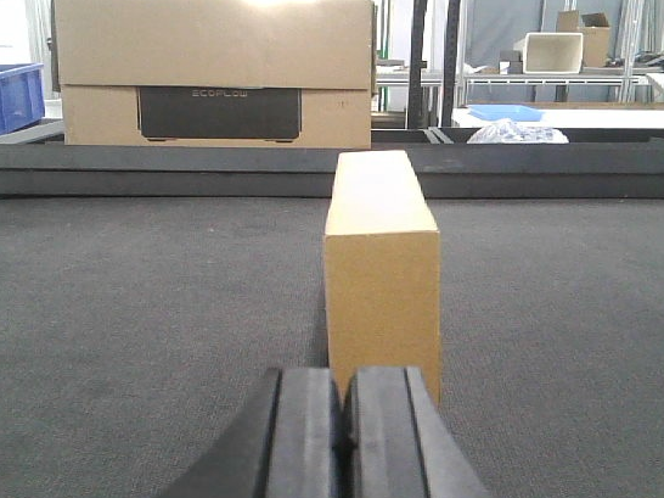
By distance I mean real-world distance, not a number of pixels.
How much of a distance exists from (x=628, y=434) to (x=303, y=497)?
36.8 cm

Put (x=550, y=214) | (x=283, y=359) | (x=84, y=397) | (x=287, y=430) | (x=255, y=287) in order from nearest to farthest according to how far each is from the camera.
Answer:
(x=287, y=430) < (x=84, y=397) < (x=283, y=359) < (x=255, y=287) < (x=550, y=214)

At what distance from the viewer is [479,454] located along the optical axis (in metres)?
0.366

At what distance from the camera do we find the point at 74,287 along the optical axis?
0.610 metres

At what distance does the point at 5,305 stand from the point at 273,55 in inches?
20.75

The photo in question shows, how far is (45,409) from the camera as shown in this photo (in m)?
0.411

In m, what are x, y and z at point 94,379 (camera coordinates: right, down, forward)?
(-0.174, 0.096, 0.447)

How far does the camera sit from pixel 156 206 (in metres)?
0.896

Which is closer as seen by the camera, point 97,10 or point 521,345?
point 521,345

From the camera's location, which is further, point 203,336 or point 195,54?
point 195,54

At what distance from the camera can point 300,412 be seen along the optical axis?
0.099m

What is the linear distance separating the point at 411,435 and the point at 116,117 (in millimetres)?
939

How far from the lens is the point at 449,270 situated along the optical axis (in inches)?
25.91

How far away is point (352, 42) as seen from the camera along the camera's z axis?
35.45 inches

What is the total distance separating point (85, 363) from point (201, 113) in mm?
552

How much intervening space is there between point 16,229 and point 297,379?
80.5 centimetres

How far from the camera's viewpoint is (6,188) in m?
0.949

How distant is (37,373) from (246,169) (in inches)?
20.64

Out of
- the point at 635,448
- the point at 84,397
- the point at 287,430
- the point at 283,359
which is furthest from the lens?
the point at 283,359

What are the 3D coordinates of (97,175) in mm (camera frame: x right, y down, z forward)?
(-364, -114, 940)

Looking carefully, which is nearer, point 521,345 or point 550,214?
point 521,345

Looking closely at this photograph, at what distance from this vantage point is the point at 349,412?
10.1 cm

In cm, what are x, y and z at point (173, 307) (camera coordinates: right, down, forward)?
(-14.8, 5.5, 56.4)
